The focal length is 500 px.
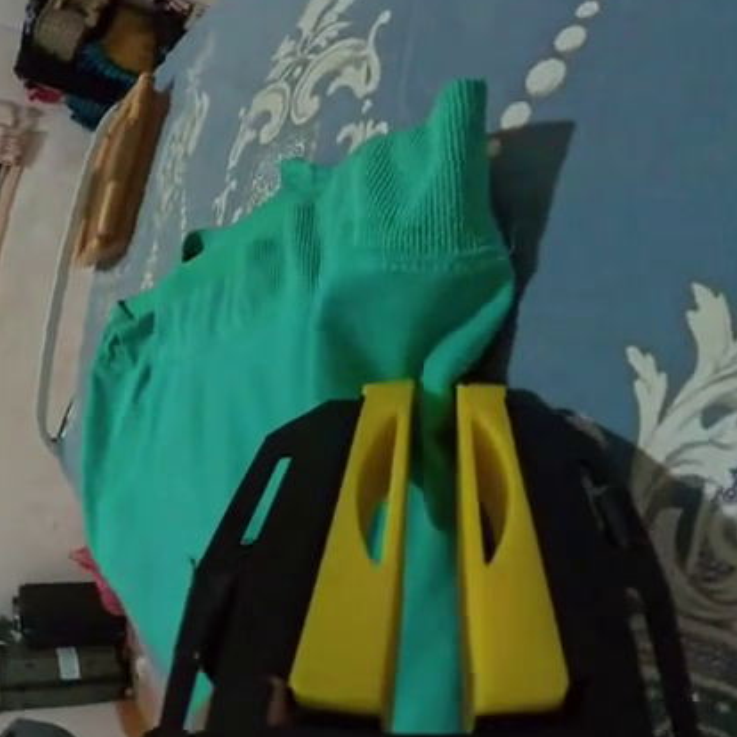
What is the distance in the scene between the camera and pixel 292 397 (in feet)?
1.125

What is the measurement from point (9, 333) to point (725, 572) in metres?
4.564

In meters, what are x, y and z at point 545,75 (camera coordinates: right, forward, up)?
(0.092, 0.238, 0.162)

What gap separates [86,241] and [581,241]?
141.3 centimetres

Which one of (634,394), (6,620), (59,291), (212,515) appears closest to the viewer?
(634,394)

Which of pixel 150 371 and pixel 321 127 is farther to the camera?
pixel 150 371

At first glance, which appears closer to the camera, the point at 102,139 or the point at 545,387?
the point at 545,387

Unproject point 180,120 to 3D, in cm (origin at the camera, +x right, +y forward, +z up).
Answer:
(-40.4, 96.2, 52.2)

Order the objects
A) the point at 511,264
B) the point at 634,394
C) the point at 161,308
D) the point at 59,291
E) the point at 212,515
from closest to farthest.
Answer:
the point at 634,394 < the point at 511,264 < the point at 212,515 < the point at 161,308 < the point at 59,291

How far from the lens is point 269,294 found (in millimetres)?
397

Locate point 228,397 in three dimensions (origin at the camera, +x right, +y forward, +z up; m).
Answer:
(-0.125, 0.441, -0.025)

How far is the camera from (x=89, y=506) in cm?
69.4

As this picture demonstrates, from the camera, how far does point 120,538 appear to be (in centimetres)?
62.9

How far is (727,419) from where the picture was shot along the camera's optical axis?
14.5cm

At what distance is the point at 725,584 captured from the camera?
0.135m

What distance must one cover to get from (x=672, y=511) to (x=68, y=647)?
4676 mm

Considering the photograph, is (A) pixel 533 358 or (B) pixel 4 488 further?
(B) pixel 4 488

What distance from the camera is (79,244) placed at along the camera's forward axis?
1.409m

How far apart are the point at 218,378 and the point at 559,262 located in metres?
0.348

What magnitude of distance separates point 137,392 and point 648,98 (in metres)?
0.704

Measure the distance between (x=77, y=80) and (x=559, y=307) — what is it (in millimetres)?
4260

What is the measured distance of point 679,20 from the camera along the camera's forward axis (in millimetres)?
175

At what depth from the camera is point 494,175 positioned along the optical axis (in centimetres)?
25.4
